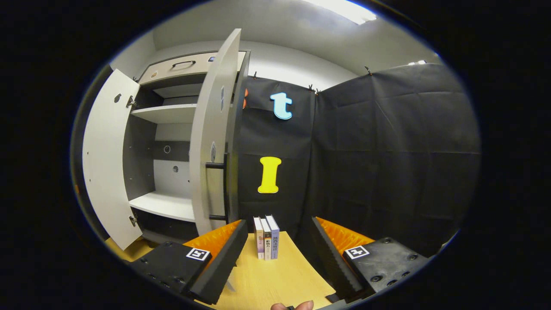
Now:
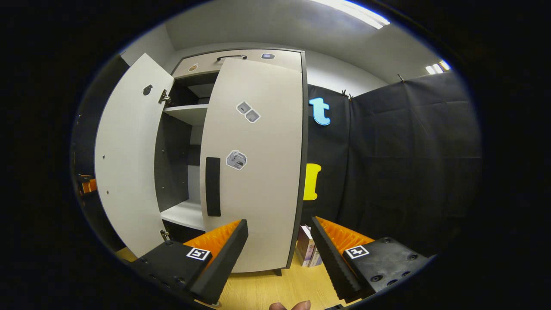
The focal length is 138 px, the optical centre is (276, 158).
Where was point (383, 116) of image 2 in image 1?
[346, 109]
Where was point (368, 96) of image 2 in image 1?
[334, 89]
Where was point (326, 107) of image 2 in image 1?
[289, 102]
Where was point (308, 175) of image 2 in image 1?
[265, 168]
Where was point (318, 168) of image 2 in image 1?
[278, 161]
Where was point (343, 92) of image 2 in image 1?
[310, 86]
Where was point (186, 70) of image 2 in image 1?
[149, 77]
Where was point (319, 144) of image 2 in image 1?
[278, 138]
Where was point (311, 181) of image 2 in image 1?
[269, 174]
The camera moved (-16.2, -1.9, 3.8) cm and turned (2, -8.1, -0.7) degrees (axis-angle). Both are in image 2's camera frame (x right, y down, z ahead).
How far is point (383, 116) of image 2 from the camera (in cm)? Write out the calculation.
Match in image 1: (346, 109)
Lens distortion: too large to triangulate
Estimated depth: about 77.5 cm
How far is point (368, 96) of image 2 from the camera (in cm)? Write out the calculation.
Match in image 1: (334, 89)
Lens distortion: too large to triangulate
Estimated depth: about 92.0 cm
